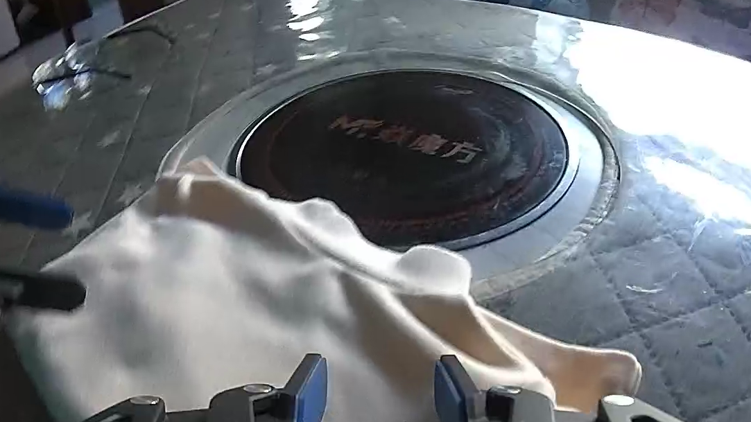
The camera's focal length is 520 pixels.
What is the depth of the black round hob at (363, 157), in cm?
36.1
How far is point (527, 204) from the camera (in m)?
0.292
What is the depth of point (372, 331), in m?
0.204
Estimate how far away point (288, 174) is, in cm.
33.3
